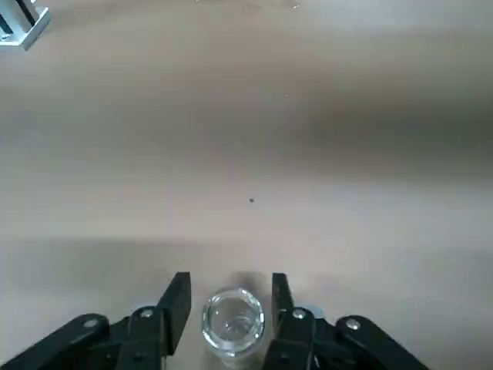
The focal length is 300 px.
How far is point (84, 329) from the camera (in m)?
0.10
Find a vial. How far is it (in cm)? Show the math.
Position in the image: (233, 317)
Opposite edges: (202, 329), (263, 329)
Size in the image = 263 - 202 = 61 px
Physical size ≈ 3.2 cm
Distance = focal length * physical size / size in the image = 300 * 3.2 / 61 = 15.7 cm
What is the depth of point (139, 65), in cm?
31.7
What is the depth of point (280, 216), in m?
0.21
